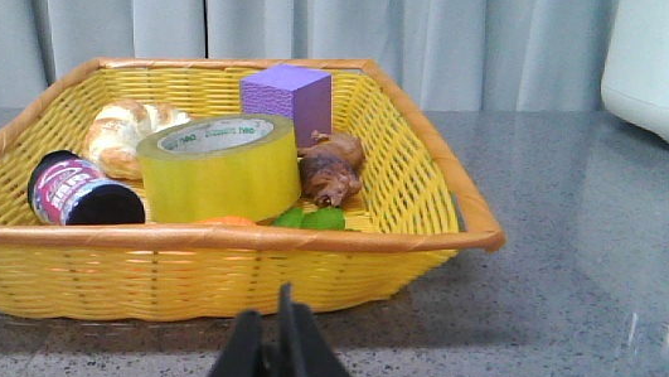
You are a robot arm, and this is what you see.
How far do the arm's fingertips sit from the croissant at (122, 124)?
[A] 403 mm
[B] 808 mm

[A] 403 mm

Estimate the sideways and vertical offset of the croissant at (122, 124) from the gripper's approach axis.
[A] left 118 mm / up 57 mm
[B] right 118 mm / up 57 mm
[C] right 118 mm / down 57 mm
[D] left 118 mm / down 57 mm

[D] left 118 mm / down 57 mm

